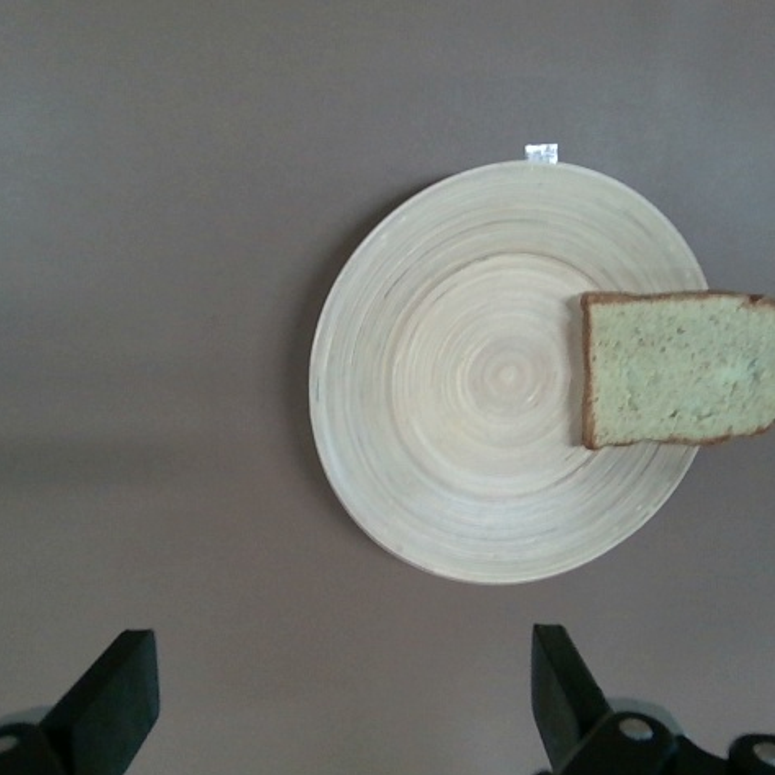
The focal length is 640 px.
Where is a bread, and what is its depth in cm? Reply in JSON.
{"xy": [685, 367], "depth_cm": 45.0}
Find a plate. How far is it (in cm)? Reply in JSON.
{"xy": [445, 358], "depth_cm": 46.2}
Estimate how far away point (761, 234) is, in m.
0.489
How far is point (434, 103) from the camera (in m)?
0.426
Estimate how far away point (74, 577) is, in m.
0.464
